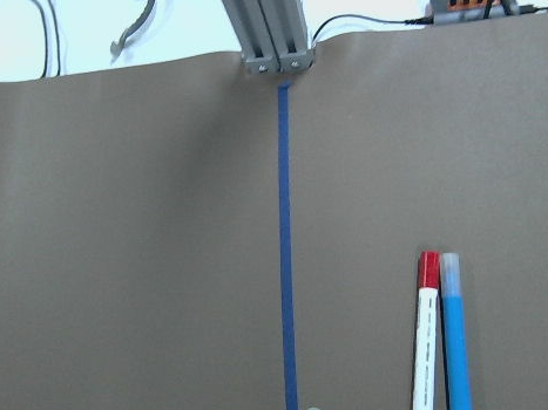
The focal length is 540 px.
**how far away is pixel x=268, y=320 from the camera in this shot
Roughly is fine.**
About 0.45 m.

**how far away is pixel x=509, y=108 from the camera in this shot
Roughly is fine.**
About 0.50 m.

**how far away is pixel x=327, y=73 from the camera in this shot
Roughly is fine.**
About 0.54 m.

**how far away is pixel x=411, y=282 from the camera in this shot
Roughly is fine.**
About 0.45 m.

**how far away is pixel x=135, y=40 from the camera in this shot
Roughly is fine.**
About 0.75 m.

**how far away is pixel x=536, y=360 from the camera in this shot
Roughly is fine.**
About 0.41 m.

